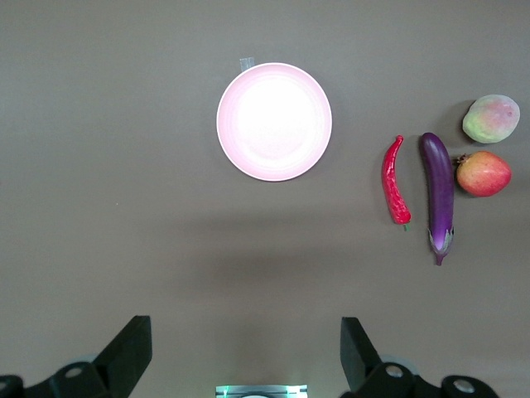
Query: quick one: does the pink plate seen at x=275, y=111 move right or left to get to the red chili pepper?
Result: Right.
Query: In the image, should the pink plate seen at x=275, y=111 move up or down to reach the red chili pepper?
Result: Down.
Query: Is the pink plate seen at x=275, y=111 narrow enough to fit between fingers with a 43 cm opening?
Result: Yes.
